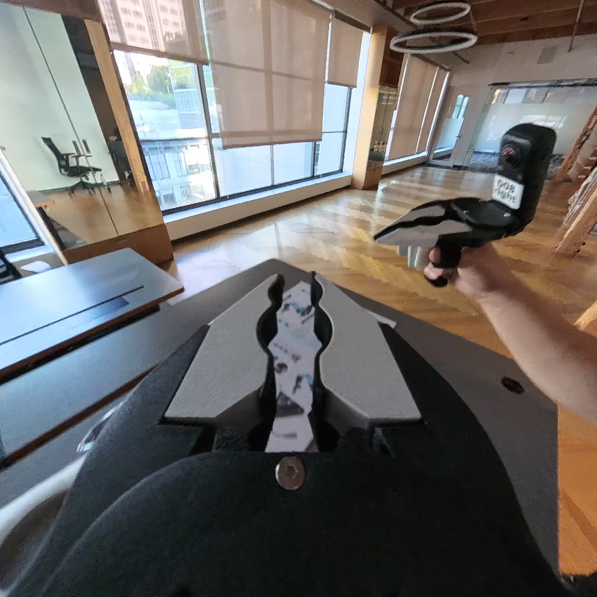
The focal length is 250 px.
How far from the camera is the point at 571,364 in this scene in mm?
312

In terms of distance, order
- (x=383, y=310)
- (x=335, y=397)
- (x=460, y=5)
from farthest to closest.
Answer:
1. (x=460, y=5)
2. (x=383, y=310)
3. (x=335, y=397)

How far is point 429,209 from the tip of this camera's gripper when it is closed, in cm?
25.2

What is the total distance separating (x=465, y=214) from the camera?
0.295 m

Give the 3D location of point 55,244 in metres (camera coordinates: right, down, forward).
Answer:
(-2.124, -0.474, 2.187)

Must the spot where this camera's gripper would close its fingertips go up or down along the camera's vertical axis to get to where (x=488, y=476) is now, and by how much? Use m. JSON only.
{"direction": "down", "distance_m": 0.052}

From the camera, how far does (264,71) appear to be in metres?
3.525

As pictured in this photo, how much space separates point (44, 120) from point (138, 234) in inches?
40.70

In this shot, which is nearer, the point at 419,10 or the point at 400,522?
the point at 400,522

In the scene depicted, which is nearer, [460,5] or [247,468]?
[247,468]

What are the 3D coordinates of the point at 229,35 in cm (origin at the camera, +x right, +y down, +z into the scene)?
(-83.2, -317.5, 302.5)

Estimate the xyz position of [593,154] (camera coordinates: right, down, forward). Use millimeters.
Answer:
(5715, -2802, 4858)

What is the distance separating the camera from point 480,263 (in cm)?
30.7

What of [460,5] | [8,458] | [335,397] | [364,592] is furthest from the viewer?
[460,5]

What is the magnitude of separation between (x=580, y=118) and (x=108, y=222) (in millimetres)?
8326

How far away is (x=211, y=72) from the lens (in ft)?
9.988

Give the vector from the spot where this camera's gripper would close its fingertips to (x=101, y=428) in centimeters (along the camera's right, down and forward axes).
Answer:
(-28.3, 20.1, 20.7)

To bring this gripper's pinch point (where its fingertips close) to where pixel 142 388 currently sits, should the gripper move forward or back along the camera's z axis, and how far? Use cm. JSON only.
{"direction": "back", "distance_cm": 8.1}

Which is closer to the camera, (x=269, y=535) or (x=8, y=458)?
(x=269, y=535)

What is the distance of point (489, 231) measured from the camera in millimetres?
277

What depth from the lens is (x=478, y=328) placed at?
7.053ft

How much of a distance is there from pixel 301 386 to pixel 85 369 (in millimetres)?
408

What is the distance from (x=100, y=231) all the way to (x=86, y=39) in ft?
4.649

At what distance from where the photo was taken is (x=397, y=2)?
474.2 centimetres

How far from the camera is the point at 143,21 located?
244.1 centimetres

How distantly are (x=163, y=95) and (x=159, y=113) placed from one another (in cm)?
19.6

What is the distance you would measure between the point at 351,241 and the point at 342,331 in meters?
3.713
